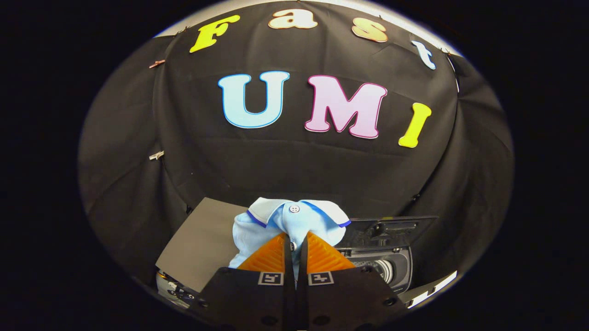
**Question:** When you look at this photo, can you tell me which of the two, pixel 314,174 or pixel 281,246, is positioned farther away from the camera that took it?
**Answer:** Ranking pixel 314,174 and pixel 281,246 by depth, the farther comes out as pixel 314,174.

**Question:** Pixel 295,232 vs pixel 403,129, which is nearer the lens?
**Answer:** Checking pixel 295,232 against pixel 403,129, the one with less depth is pixel 295,232.

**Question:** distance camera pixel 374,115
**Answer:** Pixel 374,115 has a depth from the camera of 22.1 inches.

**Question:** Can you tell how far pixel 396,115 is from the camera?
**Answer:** Pixel 396,115 lies at roughly 21.3 inches from the camera.

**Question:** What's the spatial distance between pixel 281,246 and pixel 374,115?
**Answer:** Taking depth into account, pixel 281,246 and pixel 374,115 are 26.3 inches apart.

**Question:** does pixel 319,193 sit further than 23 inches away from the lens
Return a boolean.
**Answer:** True

